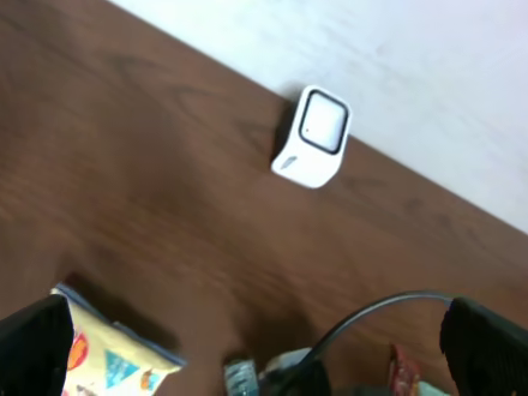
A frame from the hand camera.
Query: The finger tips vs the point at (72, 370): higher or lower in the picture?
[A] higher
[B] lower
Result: A
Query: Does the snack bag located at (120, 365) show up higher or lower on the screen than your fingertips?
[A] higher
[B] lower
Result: B
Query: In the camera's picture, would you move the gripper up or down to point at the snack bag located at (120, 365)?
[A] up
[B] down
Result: B
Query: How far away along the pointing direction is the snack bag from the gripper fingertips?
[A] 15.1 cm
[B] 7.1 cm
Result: A
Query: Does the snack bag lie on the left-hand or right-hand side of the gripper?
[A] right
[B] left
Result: B
